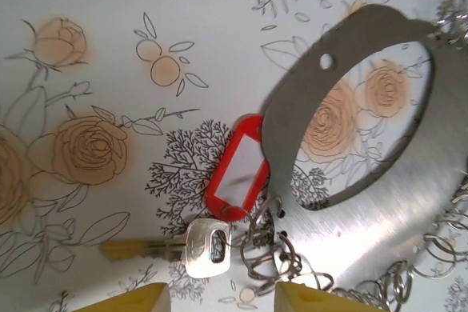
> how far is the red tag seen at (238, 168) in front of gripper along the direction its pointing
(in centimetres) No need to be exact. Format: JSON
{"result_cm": 6}
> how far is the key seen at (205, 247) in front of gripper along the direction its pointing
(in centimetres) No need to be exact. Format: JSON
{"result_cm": 4}
